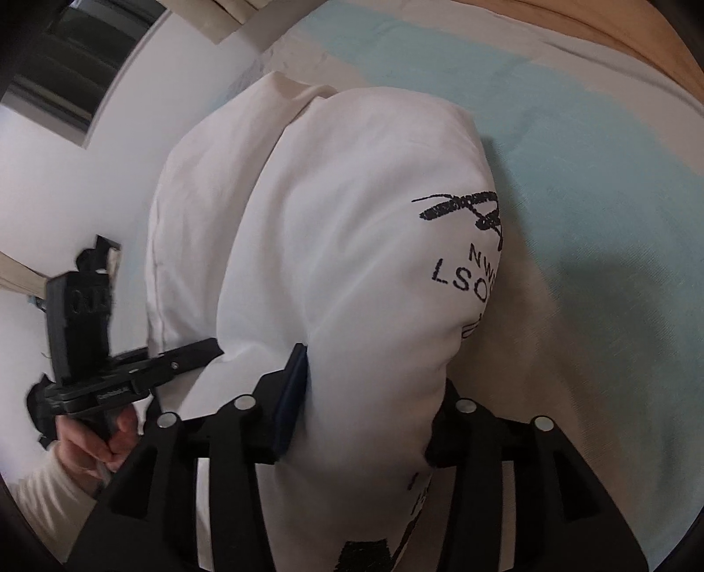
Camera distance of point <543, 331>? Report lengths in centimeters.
10.2cm

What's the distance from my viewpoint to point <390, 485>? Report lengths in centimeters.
6.9cm

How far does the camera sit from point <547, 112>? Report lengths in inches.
4.8in

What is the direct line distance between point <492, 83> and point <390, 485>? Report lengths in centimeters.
25.9cm

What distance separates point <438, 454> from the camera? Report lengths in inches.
2.6in

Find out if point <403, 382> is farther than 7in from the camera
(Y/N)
N

